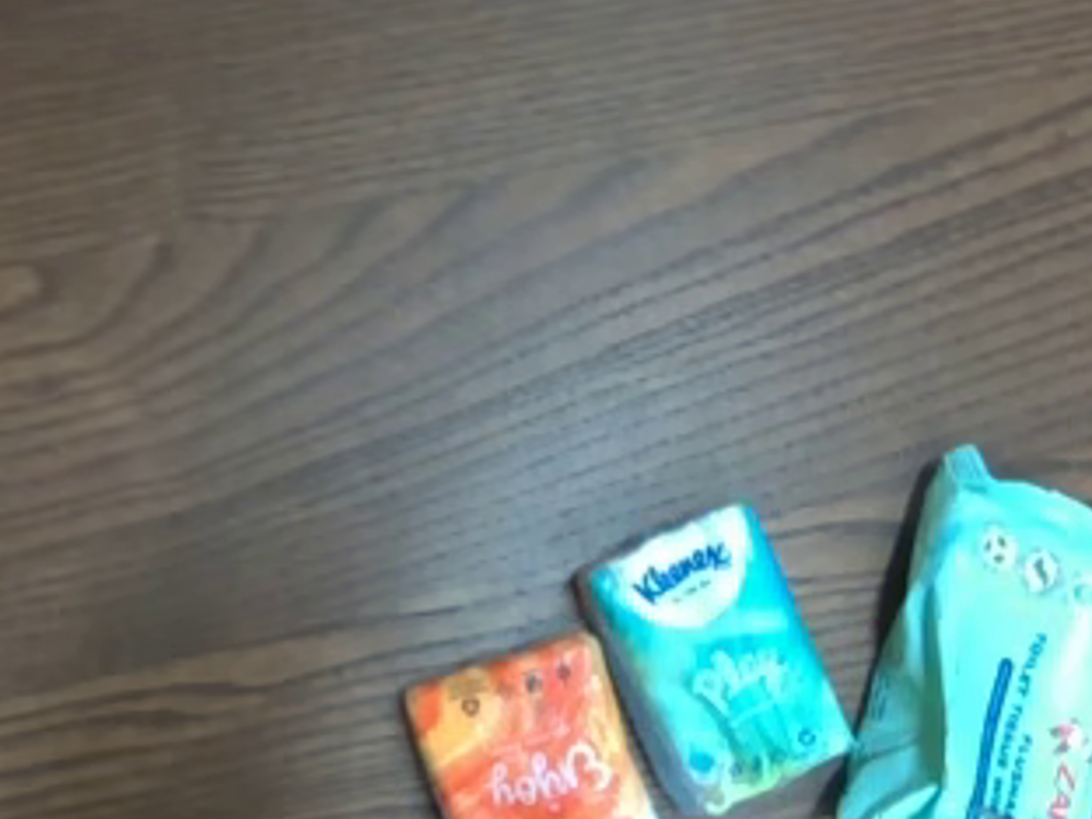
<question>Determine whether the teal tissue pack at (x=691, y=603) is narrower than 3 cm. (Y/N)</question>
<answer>N</answer>
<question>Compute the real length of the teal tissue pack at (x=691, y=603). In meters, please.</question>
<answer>0.073 m</answer>
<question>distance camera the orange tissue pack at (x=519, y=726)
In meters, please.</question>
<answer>0.293 m</answer>
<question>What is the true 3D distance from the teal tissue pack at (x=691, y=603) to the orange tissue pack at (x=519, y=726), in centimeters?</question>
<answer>5.6 cm</answer>
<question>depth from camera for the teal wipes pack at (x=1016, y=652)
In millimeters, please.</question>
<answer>315 mm</answer>
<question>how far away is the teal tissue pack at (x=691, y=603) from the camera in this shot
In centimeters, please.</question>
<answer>30.3 cm</answer>
